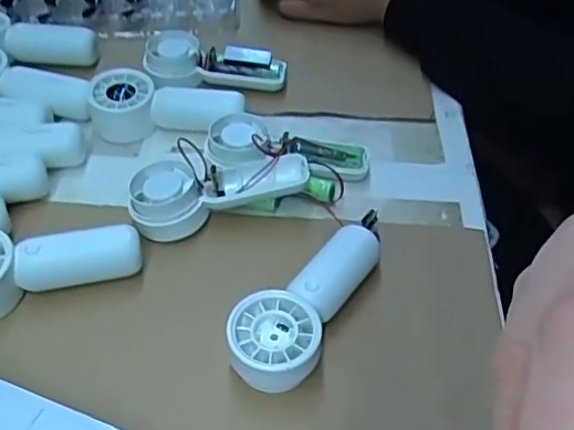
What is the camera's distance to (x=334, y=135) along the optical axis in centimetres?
46.0

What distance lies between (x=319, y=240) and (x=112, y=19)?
29.5 cm

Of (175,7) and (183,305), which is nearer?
(183,305)

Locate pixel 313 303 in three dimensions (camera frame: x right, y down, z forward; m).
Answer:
(0.014, 0.046, 0.329)

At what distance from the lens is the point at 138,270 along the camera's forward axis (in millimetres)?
368

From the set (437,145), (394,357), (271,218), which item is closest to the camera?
(394,357)

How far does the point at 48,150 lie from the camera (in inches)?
16.65

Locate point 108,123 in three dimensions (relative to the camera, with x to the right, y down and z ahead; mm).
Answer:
(-129, -67, 458)

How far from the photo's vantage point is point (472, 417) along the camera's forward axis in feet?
1.057

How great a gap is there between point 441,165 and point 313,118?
103mm

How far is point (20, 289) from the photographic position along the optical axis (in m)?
0.348

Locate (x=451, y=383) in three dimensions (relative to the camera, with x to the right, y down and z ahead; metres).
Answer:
(0.085, 0.086, 0.322)

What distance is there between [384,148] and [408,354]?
0.175 m

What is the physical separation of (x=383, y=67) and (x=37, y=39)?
11.07 inches

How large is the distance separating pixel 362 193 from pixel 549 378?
1.041ft

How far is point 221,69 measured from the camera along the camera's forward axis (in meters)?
0.486

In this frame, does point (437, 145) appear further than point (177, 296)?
Yes

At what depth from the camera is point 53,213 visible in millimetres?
416

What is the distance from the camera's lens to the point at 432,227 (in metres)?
0.404

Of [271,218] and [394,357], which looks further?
[271,218]

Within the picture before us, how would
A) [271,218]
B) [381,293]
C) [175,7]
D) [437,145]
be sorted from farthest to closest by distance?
[175,7], [437,145], [271,218], [381,293]

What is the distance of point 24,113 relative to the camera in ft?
1.442

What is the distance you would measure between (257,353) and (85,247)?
116 mm
